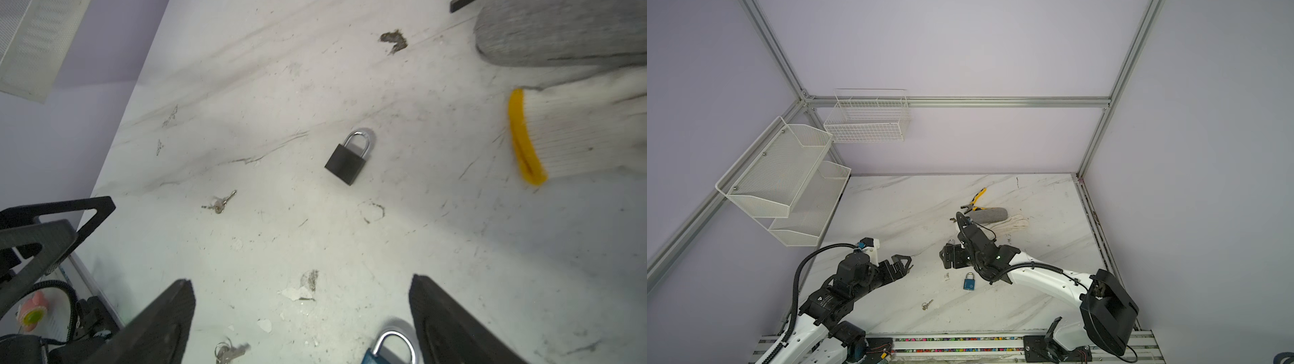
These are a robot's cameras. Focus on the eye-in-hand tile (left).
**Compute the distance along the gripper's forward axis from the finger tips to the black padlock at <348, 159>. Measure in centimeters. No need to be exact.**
The black padlock at <348, 159>: 15cm.

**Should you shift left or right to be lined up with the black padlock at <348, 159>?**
Pretty sure it's right.

